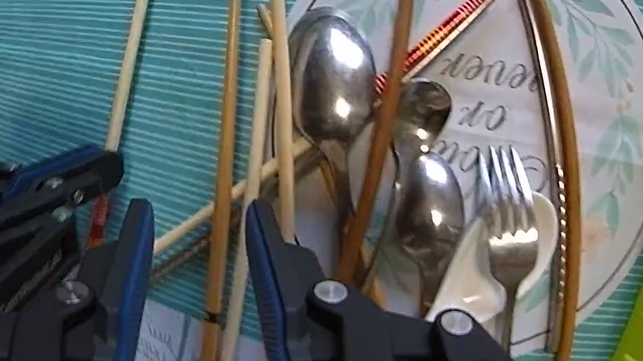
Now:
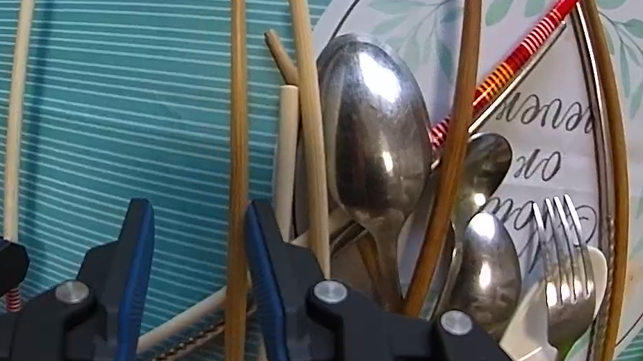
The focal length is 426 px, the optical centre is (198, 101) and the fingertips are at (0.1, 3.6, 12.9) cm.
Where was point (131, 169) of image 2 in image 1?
[152, 108]
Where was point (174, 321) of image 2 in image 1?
[172, 233]
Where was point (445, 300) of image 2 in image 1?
[394, 226]
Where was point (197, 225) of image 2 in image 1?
[196, 152]
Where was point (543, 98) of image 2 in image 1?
[486, 59]
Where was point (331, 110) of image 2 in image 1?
[300, 63]
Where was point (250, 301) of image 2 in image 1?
[233, 215]
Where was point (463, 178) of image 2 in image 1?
[402, 114]
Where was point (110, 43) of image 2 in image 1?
[146, 16]
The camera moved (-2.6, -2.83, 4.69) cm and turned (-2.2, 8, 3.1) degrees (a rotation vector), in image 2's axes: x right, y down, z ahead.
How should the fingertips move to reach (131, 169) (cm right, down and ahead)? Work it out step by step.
In image 1: (152, 108)
Lens distortion: small
Without the rotation = (152, 108) rotated by (2.2, -8, -3.1) degrees = (91, 96)
Disparity in y = 96 - 169 = -73 px
Pixels from centre = 96 - 101 = -5 px
Depth = (focal length × move down - pixels from centre × move ahead) / disparity = (426 × (-2.83) - (-5) × 4.69) / (-73) = (-1205.58 - (-23.45)) / (-73) = -1182.13 / (-73) = 16.2 cm
Right of the camera = (x - centre x) × depth / focal length = (131 - 198) × 16.2 / 426 = -2.5 cm
Down from the camera = (y - centre y) × depth / focal length = (169 - 101) × 16.2 / 426 = 2.6 cm
From the fingertips = (right, down, depth) - fingertips = (-2.5, 2.6, 16.2) - (0.1, 3.6, 12.9) = (-2.6, -1.0, 3.3) cm
Is that point where the fingertips would close? no
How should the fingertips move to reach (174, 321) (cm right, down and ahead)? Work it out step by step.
In image 1: (172, 233)
Lens distortion: too large to triangulate
Estimated depth ≈ 14.0 cm
Right of the camera ≈ -0.9 cm
Down from the camera ≈ 8.0 cm
From the fingertips = (right, down, depth) - fingertips = (-0.9, 8.0, 14.0) - (0.1, 3.6, 12.9) = (-1.0, 4.4, 1.1) cm
Is that point where the fingertips would close? no
